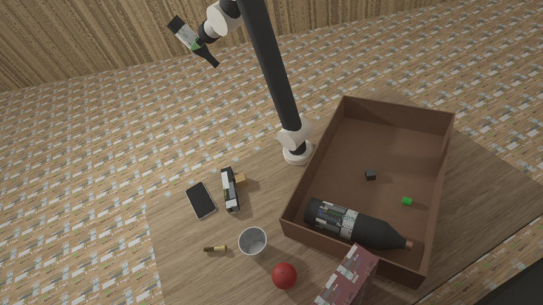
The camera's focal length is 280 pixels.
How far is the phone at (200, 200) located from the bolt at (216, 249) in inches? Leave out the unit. 8.7
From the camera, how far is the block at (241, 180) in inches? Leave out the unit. 41.6
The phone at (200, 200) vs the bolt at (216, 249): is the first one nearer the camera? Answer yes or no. no
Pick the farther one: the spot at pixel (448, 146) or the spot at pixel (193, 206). spot at pixel (193, 206)
